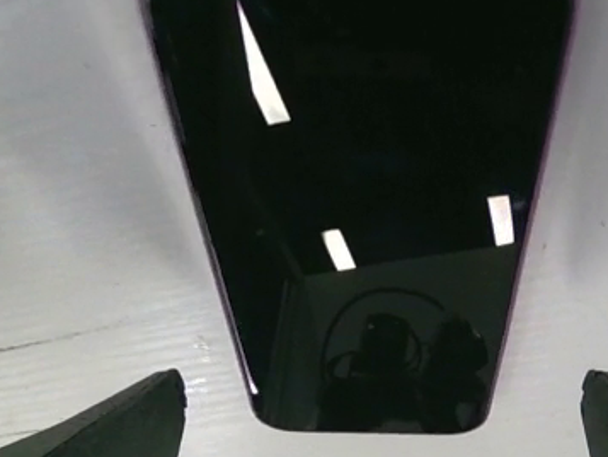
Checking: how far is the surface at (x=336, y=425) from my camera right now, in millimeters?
The camera is 196 millimeters from the surface at (x=336, y=425).
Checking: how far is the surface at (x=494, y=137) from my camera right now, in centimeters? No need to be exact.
I'd say 13 centimeters.
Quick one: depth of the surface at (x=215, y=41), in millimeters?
The camera is 118 millimeters from the surface at (x=215, y=41).
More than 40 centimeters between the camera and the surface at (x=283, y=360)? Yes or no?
No
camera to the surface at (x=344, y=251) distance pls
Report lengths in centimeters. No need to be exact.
Somewhere near 15 centimeters.
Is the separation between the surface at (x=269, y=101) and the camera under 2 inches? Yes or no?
No
